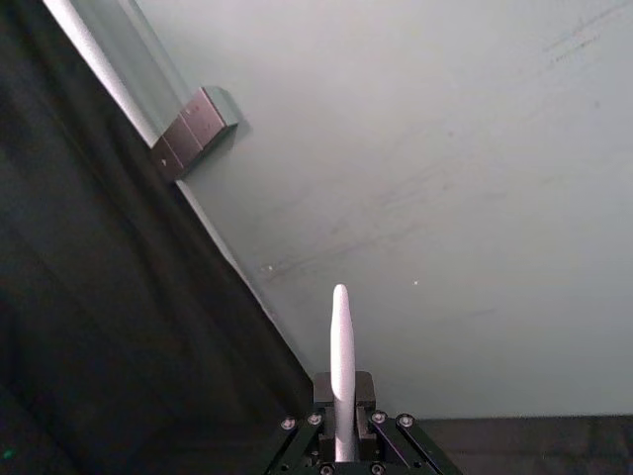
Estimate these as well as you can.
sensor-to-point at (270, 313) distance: 39.3 in.
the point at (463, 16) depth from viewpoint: 20.5 in.
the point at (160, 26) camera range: 31.0 in.
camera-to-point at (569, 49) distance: 18.9 in.
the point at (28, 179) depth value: 32.4 in.
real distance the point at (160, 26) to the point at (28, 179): 16.9 in.
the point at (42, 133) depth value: 33.4 in.
